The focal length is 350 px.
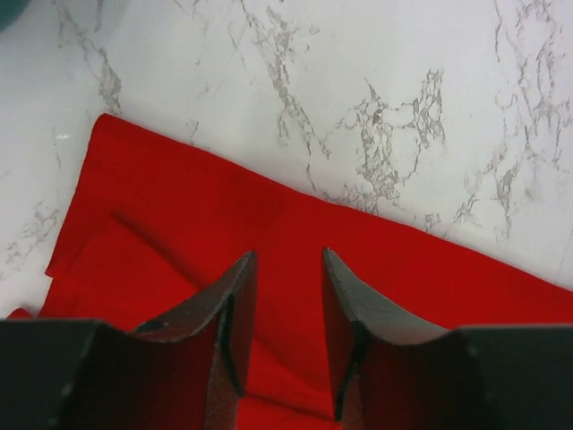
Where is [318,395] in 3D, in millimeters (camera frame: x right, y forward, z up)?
(17, 219, -112)

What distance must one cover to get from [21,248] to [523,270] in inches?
12.70

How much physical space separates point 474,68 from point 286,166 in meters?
0.15

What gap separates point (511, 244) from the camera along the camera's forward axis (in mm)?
253

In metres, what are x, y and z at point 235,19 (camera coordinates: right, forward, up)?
(-0.032, 0.200, 0.113)

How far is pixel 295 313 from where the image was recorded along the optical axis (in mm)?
215

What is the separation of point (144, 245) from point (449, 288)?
7.73 inches

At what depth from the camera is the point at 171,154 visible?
19.3cm

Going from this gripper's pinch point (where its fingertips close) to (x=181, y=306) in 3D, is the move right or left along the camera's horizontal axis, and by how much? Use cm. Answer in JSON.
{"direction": "left", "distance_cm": 2.6}

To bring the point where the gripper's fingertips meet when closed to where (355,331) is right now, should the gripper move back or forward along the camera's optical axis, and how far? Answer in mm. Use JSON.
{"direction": "back", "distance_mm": 80}

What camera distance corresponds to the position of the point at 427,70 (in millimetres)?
230

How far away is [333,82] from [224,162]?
0.08m

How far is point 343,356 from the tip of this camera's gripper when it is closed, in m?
0.07

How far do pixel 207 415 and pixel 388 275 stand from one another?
0.18m

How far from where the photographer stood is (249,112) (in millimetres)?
205

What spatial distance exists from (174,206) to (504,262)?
231 mm

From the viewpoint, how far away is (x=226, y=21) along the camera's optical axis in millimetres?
199

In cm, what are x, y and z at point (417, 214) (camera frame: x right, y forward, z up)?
(8.4, 23.4, 0.1)

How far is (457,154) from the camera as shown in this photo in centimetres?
23.8

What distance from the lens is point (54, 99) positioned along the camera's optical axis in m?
0.18

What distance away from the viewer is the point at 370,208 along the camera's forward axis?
226 mm

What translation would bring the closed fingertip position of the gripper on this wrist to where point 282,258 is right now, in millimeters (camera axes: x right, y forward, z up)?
(-4, 62, -7)

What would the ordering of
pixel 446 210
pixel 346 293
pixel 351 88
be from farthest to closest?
pixel 446 210, pixel 351 88, pixel 346 293

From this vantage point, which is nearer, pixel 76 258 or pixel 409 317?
pixel 409 317

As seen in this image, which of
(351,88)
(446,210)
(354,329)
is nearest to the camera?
(354,329)

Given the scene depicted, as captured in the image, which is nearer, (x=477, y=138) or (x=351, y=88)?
(x=351, y=88)

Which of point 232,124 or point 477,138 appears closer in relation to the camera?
point 232,124
